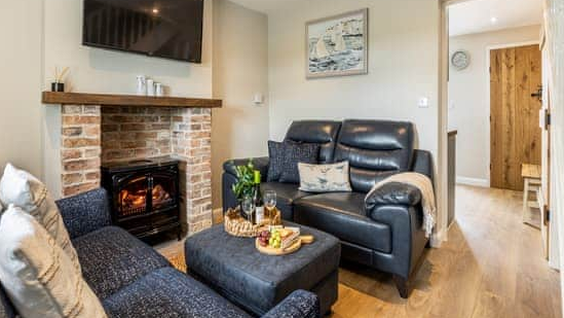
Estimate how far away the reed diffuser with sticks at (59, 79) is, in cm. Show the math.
Endpoints: (62, 67), (58, 92)
True size ~ 18.8 cm
Size in pixels = sqrt((62 - 58)**2 + (92 - 67)**2) = 25 px
Focal length ~ 290 px
Depth = focal length * true size / size in pixels = 290 * 18.8 / 25 = 218.1 cm
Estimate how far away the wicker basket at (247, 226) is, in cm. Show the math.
Endpoints: (223, 222), (281, 222)
True size ~ 34.6 cm
Size in pixels = 281 - 223 = 58 px
Depth = focal length * true size / size in pixels = 290 * 34.6 / 58 = 173.0 cm
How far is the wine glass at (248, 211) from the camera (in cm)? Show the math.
Endpoints: (248, 195), (249, 221)
True size ~ 16.1 cm
Size in pixels = sqrt((249 - 248)**2 + (221 - 195)**2) = 26 px
Depth = focal length * true size / size in pixels = 290 * 16.1 / 26 = 179.6 cm
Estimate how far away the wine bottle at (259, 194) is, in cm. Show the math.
Endpoints: (257, 170), (259, 224)
True size ~ 33.6 cm
Size in pixels = sqrt((259 - 257)**2 + (224 - 170)**2) = 54 px
Depth = focal length * true size / size in pixels = 290 * 33.6 / 54 = 180.4 cm
